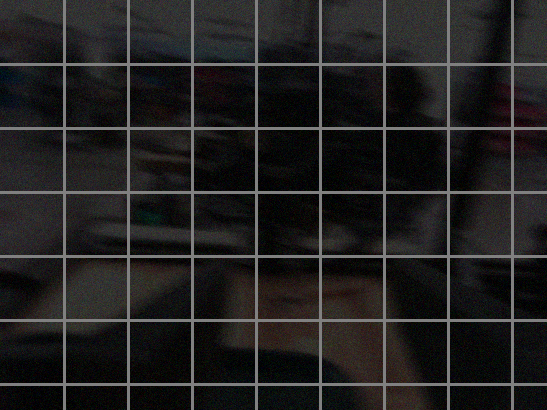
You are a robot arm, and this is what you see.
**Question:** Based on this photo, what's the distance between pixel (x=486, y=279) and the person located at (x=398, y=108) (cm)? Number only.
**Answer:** 144.1

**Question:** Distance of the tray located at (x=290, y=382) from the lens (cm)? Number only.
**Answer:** 45.2

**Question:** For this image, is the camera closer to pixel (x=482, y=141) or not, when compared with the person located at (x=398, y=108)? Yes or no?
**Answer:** yes

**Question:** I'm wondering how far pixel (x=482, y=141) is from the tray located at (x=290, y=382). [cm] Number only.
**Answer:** 53.7

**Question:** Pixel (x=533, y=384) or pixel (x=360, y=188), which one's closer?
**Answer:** pixel (x=533, y=384)

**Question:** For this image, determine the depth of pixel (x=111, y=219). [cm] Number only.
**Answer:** 305.9

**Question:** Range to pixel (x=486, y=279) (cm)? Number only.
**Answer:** 73.8

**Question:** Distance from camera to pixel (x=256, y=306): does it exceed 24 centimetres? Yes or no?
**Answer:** yes

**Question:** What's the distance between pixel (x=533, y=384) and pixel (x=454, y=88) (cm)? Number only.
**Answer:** 508.4

